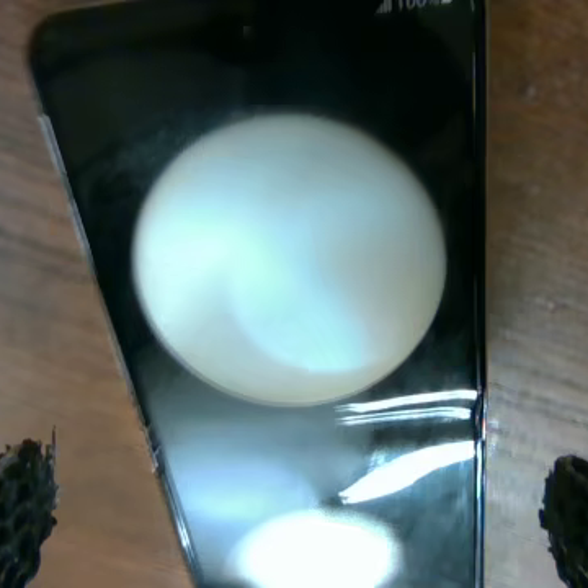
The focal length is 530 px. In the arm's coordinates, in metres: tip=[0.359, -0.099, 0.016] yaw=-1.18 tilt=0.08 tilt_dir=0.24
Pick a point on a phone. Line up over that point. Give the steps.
Phone: at (325, 492)
Where the gripper would land: (303, 413)
Error right in the picture ≈ 0.006 m
Error up in the picture ≈ -0.022 m
Picture right, in the arm's axes = (cos(yaw), sin(yaw)) = (cos(-1.18), sin(-1.18)) = (0.381, -0.925)
Picture up, in the arm's axes = (-sin(yaw), cos(yaw)) = (0.925, 0.381)
Move = error right × picture right + error up × picture up = 0.006 × (0.381, -0.925) + (-0.022) × (0.925, 0.381) = (-0.018, -0.014) m
New position = tip + move = (0.359, -0.099) + (-0.018, -0.014) = (0.341, -0.113) m
Distance to move = √((-0.018)² + (-0.014)²) = 0.023 m
Lined up to begin with (within 0.02 m)? 0.023 ≥ 0.02, so no
